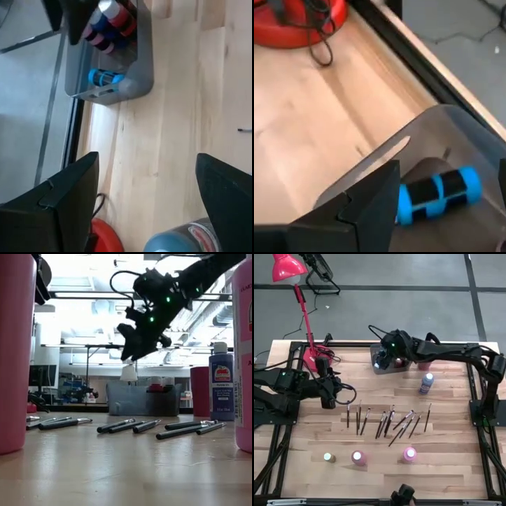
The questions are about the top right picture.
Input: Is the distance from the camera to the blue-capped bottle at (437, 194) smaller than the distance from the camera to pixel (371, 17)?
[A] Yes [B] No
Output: [A] Yes
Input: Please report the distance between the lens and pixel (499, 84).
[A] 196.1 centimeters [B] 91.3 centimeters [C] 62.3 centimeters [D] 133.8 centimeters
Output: [D] 133.8 centimeters
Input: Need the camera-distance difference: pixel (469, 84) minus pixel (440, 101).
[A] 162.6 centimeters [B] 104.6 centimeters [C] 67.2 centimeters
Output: [B] 104.6 centimeters
